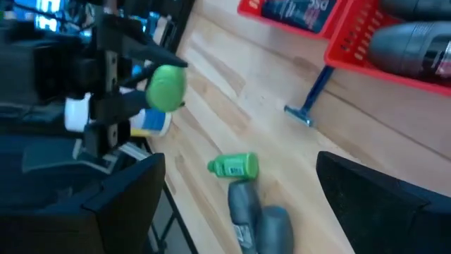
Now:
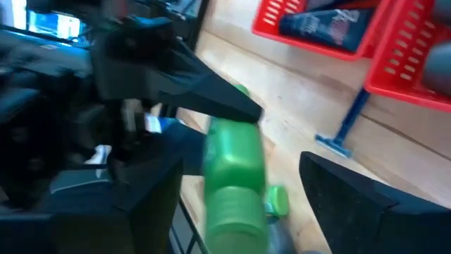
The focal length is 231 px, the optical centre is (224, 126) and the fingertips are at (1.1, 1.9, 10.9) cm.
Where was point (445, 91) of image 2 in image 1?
[382, 65]
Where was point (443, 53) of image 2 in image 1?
[383, 35]
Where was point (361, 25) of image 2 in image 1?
[328, 12]
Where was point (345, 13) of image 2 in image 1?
[318, 2]
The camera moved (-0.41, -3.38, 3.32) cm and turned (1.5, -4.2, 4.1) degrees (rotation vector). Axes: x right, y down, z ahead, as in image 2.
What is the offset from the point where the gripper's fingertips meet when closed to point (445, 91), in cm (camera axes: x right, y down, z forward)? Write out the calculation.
Same point in image 1: (382, 65)
Lens distortion: small
With the camera's turn undone = (382, 65) rotated by (-1.5, 4.2, -4.1) degrees = (402, 56)
Parallax in x = 402 − 445 = -43 px
Pixels from centre = 402 − 224 = 178 px
Depth = (focal length × move right − pixels from centre × move ahead) / parallax = (231 × (-0.41) − 178 × 3.32) / (-43) = (-94.71 − 590.96) / (-43) = -685.67 / (-43) = 15.9 cm
Right of the camera ≈ 15.5 cm
Down from the camera ≈ -2.5 cm
From the fingertips = (right, down, depth) − fingertips = (15.5, -2.5, 15.9) − (1.1, 1.9, 10.9) = (14.4, -4.4, 5.0) cm
Is that point where the fingertips would close? no
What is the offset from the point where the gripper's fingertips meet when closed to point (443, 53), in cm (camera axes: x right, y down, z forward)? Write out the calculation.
Same point in image 1: (383, 35)
Lens distortion: small
With the camera's turn undone = (383, 35) rotated by (-1.5, 4.2, -4.1) degrees = (400, 25)
Parallax in x = 400 − 443 = -43 px
Pixels from centre = 400 − 224 = 176 px
Depth = (focal length × move right − pixels from centre × move ahead) / parallax = (231 × (-0.41) − 176 × 3.32) / (-43) = (-94.71 − 584.32) / (-43) = -679.03 / (-43) = 15.8 cm
Right of the camera ≈ 15.3 cm
Down from the camera ≈ -5.1 cm
From the fingertips = (right, down, depth) − fingertips = (15.3, -5.1, 15.8) − (1.1, 1.9, 10.9) = (14.2, -7.0, 4.9) cm
Is that point where the fingertips would close? no
